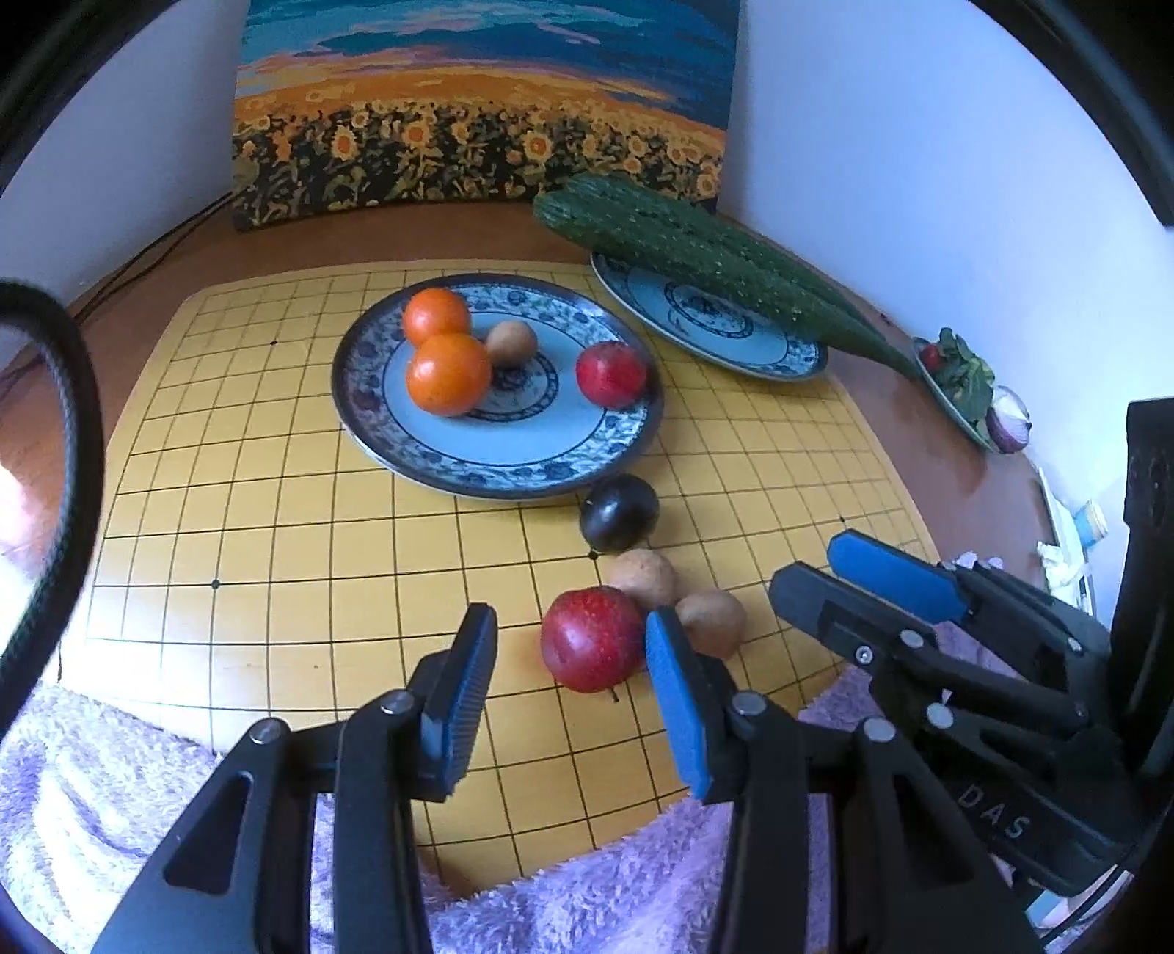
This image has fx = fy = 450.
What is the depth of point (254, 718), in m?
0.103
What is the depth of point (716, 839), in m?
0.102
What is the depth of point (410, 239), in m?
0.273
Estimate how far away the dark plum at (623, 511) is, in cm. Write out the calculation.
Actual size ≈ 2.9 cm
Edges: (580, 532), (657, 496)
Apparent size = √((657 - 580)² + (532 - 496)²) = 85 px
Depth = focal length · actual size / apparent size = 450 · 2.9 / 85 = 15.4 cm
